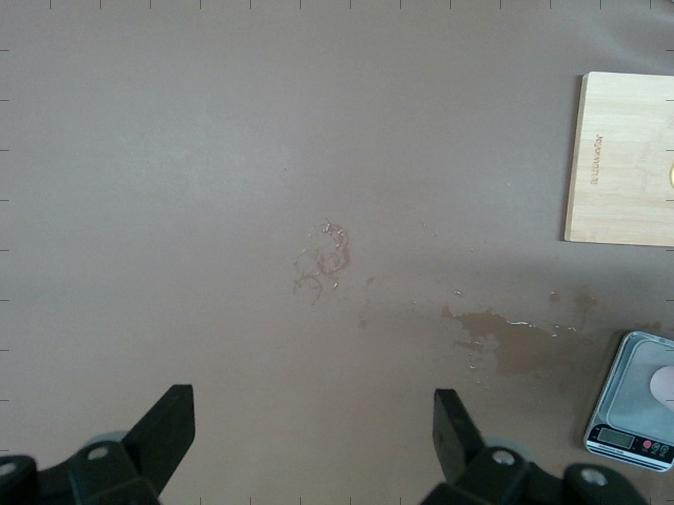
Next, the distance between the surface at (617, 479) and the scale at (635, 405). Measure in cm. Going straight from the surface at (617, 479) to the scale at (635, 405) covers 65.4 centimetres.
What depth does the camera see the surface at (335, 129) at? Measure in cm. Along the camera's viewing axis, the surface at (335, 129) is 58.6 centimetres out.
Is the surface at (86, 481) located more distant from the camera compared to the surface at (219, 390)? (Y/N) N
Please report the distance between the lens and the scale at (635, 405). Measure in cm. The camera is separated from the scale at (635, 405) by 60.3 centimetres.
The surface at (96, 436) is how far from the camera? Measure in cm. The z-distance from the camera to the surface at (96, 436) is 63.6 centimetres.
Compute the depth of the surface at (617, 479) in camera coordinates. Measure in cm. The estimated depth of the surface at (617, 479) from the camera is 9.5 centimetres.
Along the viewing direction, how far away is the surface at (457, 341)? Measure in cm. From the viewpoint of this photo, the surface at (457, 341) is 62.7 centimetres away.
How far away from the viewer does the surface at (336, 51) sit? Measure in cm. The camera is separated from the surface at (336, 51) by 57.3 centimetres.
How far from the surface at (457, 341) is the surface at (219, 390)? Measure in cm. The real-world distance between the surface at (219, 390) and the surface at (457, 341) is approximately 37.6 centimetres.
